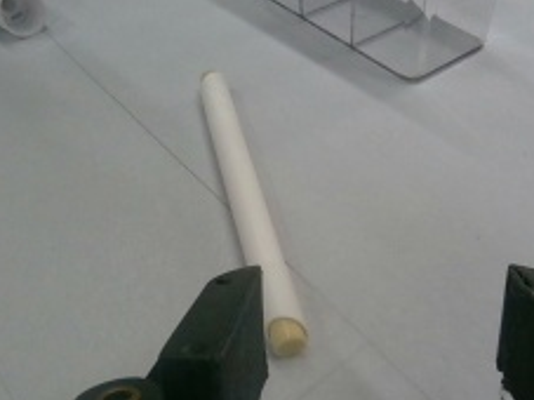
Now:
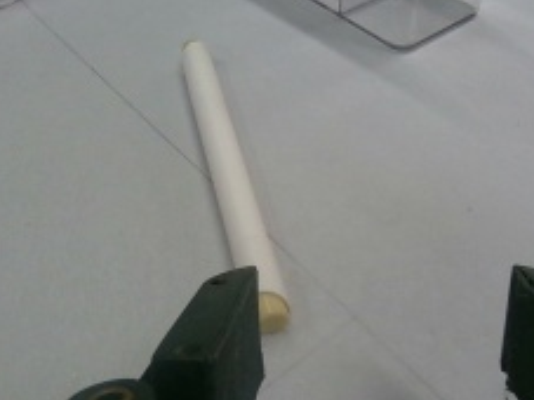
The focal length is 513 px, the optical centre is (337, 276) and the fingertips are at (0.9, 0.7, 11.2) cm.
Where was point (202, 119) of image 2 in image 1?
[221, 148]
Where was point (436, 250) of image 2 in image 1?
[446, 277]
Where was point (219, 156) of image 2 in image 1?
[238, 184]
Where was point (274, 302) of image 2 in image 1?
[291, 327]
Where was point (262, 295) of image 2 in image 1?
[280, 320]
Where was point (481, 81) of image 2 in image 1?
[488, 111]
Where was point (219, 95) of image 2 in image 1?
[237, 124]
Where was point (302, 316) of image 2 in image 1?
[318, 341]
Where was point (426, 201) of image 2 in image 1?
[437, 228]
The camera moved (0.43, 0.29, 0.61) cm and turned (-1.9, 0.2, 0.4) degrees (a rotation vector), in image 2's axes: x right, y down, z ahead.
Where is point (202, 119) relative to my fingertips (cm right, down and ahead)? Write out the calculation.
Match in image 1: (221, 148)
Lens distortion: small
With the camera's turn undone = (221, 148) rotated by (1.9, -0.2, -0.4) degrees = (217, 130)
Disparity in x = 217 - 202 = 15 px
Pixels from centre = 217 - 337 = -120 px
Depth = (focal length · move right - pixels from centre · move ahead) / disparity = (513 · 0.43 - (-120) · 0.61) / 15 = (220.59 - (-73.2)) / 15 = 293.79 / 15 = 19.6 cm
Right of the camera = (x - centre x) · depth / focal length = (202 - 337) · 19.6 / 513 = -5.2 cm
Down from the camera = (y - centre y) · depth / focal length = (119 - 276) · 19.6 / 513 = -6.0 cm
From the fingertips = (right, down, depth) - fingertips = (-5.2, -6.0, 19.6) - (0.9, 0.7, 11.2) = (-6.1, -6.7, 8.4) cm
Would the fingertips close on that exact spot? no
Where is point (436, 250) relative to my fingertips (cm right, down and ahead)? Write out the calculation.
Match in image 1: (446, 277)
Lens distortion: small
With the camera's turn undone = (446, 277) rotated by (1.9, -0.2, -0.4) degrees = (444, 259)
Disparity in y = 259 - 250 = 9 px, too small to triangulate
Depth ≈ 17.1 cm
Right of the camera = (x - centre x) · depth / focal length = (436 - 337) · 17.1 / 513 = 3.3 cm
Down from the camera = (y - centre y) · depth / focal length = (250 - 276) · 17.1 / 513 = -0.9 cm
From the fingertips = (right, down, depth) - fingertips = (3.3, -0.9, 17.1) - (0.9, 0.7, 11.2) = (2.4, -1.6, 5.9) cm
Would the fingertips close on that exact spot? no
